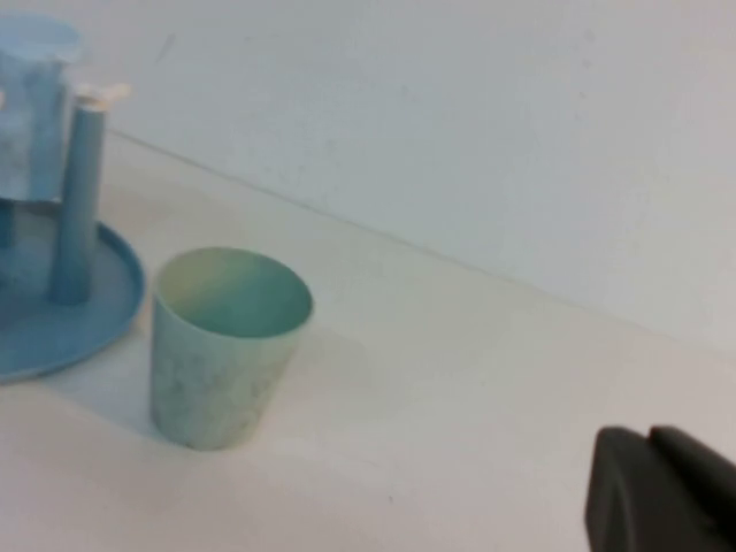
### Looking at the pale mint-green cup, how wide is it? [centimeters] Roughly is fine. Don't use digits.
six centimetres

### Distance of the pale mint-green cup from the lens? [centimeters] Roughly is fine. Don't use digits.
thirty-eight centimetres

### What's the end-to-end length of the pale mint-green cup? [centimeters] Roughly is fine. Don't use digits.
ten centimetres

